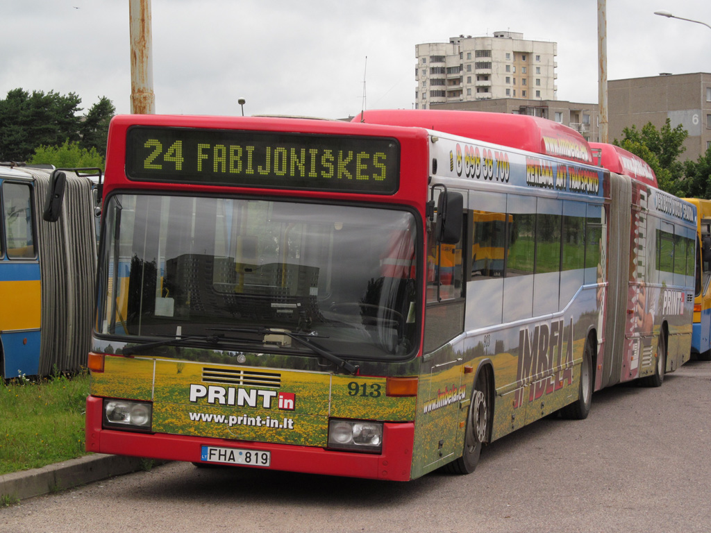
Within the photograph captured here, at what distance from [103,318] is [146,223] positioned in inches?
30.4

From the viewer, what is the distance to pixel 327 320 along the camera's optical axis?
7.30 metres

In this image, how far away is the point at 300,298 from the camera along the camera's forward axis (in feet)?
24.0

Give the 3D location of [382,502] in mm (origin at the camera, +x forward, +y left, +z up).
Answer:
(7914, -200, -1765)

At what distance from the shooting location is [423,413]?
756 cm

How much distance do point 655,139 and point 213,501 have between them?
46967 mm

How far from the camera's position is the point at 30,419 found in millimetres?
9594

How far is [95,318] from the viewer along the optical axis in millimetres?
7727

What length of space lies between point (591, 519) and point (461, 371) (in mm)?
1644

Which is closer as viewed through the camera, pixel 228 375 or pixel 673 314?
pixel 228 375

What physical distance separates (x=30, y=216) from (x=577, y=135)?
7130 mm

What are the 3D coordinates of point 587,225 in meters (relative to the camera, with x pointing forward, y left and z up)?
(12.90, -2.83, 0.50)

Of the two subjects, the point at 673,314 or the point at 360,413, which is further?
the point at 673,314

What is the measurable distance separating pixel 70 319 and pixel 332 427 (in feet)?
26.4

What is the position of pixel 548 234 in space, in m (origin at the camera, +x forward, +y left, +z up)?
(11.16, -2.04, 0.34)

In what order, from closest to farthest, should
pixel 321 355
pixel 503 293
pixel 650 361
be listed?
pixel 321 355 → pixel 503 293 → pixel 650 361

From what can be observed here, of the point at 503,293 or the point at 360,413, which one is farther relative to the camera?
the point at 503,293

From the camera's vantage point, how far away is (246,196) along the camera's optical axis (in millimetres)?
7477

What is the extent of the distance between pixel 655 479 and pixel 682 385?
909 cm

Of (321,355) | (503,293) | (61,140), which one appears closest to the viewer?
(321,355)

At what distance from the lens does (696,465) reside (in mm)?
9922

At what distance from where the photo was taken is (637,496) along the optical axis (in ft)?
27.4

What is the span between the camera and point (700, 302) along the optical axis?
21641mm
